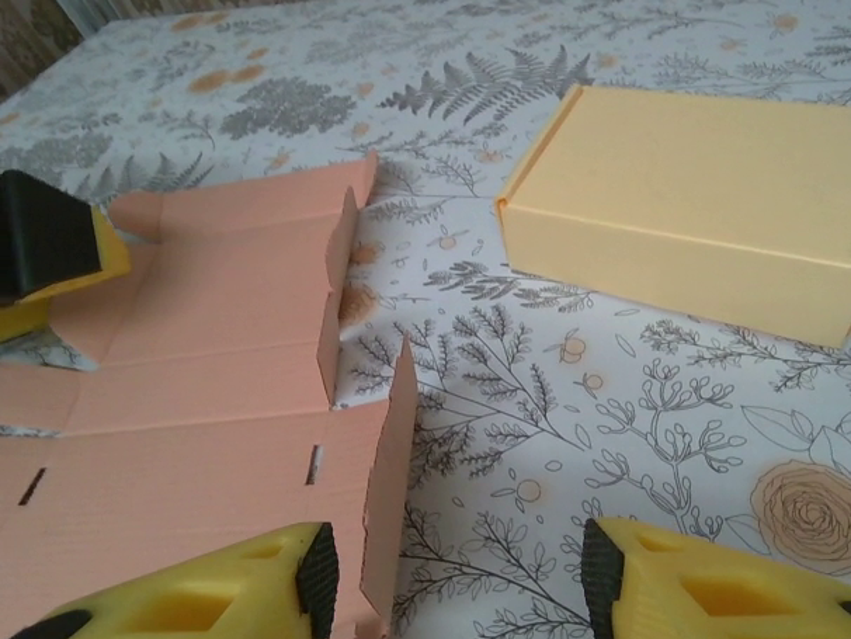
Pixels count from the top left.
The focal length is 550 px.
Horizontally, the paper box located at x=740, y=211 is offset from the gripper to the right.
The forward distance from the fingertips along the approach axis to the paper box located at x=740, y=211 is 147 mm.
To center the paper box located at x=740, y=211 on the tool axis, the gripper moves 114 mm right and 25 mm up.
